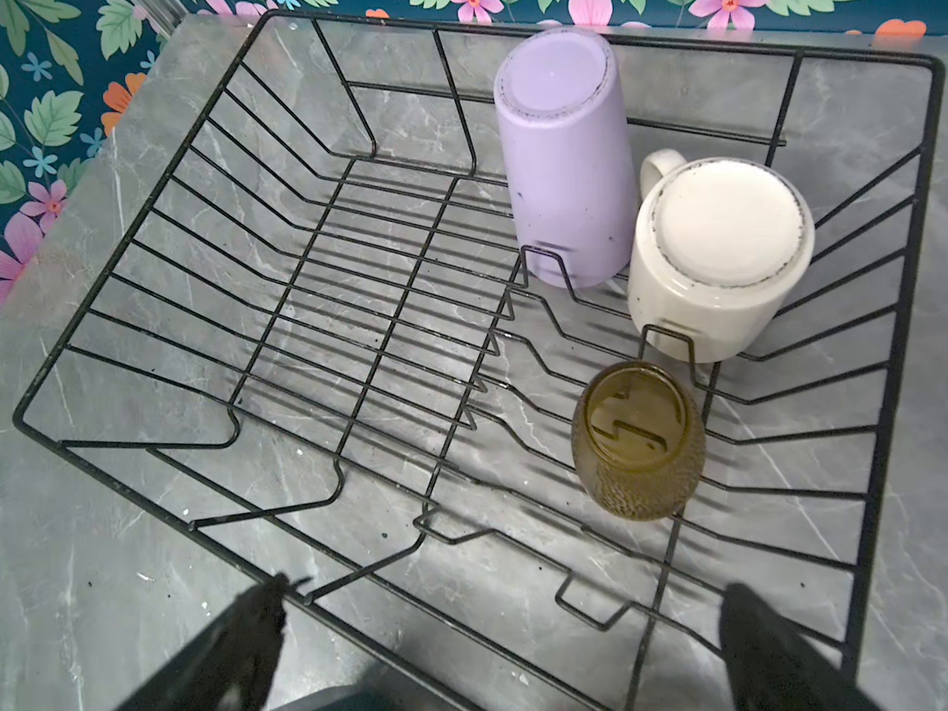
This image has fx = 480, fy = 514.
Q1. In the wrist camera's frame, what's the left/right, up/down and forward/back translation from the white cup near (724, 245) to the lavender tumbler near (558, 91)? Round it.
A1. left by 8 centimetres, then up by 7 centimetres, then back by 1 centimetre

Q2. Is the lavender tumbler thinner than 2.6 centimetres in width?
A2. no

